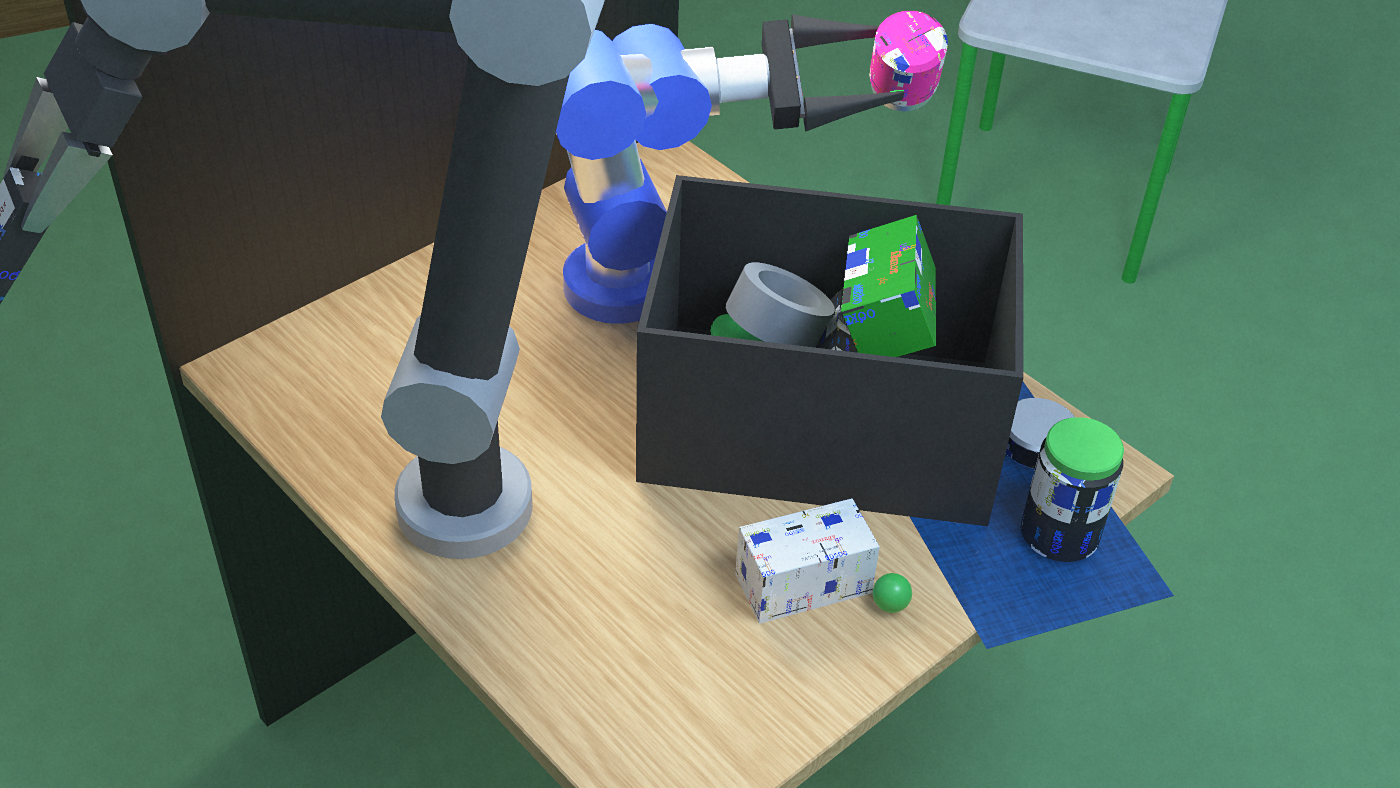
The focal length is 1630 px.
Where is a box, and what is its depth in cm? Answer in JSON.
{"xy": [890, 290], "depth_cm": 161.8}
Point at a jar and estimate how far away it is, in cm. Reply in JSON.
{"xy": [1072, 489], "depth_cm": 161.8}
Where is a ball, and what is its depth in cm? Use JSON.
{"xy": [892, 592], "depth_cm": 161.9}
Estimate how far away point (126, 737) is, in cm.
234.0
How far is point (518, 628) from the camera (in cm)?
161.6
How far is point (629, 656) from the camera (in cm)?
159.6
